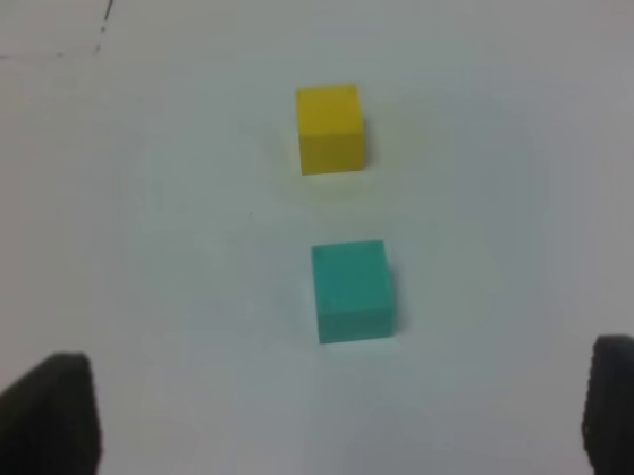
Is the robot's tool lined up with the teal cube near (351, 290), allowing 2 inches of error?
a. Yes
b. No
b
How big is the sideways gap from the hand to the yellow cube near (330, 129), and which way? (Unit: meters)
right 0.018 meters
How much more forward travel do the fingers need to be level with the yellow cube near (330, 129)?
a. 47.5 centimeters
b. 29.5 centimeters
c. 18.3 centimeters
b
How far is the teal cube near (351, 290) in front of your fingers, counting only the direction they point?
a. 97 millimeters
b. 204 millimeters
b
